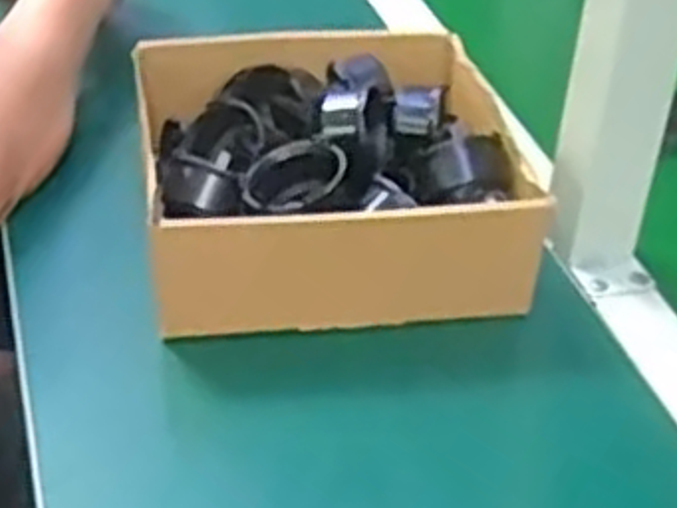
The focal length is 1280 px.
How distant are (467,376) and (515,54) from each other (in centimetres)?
59.1

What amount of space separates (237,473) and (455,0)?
67.5cm

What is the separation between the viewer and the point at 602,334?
670mm

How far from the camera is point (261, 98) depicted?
73.2 cm

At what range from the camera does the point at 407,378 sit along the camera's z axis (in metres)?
0.637

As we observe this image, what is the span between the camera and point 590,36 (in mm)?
655

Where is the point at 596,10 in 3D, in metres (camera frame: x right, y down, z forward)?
(0.129, -0.122, 0.649)

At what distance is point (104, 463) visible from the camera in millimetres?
575

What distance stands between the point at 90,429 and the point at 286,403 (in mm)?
96

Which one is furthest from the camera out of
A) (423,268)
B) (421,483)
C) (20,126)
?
(20,126)

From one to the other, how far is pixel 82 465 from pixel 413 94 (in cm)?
30.0

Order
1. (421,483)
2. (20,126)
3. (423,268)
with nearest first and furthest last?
(421,483) < (423,268) < (20,126)

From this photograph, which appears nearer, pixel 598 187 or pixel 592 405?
pixel 592 405

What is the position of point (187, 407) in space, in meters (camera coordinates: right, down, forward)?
(-0.073, 0.074, 0.614)

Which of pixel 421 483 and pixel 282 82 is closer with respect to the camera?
pixel 421 483

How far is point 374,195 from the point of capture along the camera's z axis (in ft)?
2.160

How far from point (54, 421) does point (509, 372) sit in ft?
0.737

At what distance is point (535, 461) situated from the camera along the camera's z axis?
0.593 meters

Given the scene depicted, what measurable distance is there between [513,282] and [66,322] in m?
0.231

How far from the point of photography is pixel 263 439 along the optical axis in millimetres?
602

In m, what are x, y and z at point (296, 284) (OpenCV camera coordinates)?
(-0.021, 0.016, 0.647)

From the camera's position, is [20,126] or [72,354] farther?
[20,126]

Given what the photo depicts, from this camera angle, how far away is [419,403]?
0.624 metres
